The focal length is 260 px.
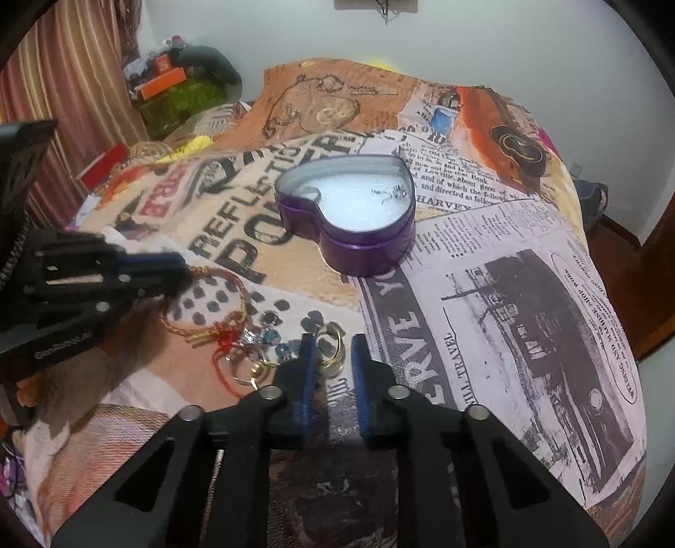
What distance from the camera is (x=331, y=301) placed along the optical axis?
143 mm

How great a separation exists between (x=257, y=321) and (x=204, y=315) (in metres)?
0.032

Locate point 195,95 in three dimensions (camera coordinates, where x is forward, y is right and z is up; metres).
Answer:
(1.117, -0.792, 1.099)

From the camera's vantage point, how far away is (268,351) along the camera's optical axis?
125 mm

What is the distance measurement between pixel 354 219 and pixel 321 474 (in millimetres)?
131

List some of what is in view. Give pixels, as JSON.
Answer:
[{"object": "gold ring", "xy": [333, 350]}]

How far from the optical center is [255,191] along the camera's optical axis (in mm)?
210

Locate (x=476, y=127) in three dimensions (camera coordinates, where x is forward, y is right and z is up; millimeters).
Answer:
(435, 327, 333)

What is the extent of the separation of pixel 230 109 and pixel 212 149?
55.7 centimetres

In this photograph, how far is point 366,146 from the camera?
0.781 ft

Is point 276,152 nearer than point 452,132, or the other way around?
point 276,152

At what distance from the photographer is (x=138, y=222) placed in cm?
22.6

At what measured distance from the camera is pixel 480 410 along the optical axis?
62 mm

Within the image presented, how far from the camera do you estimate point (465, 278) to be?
14.4cm

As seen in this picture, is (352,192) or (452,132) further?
(452,132)

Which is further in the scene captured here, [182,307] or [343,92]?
[343,92]

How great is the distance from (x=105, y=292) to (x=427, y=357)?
6.42 inches

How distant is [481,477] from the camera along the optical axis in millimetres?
41
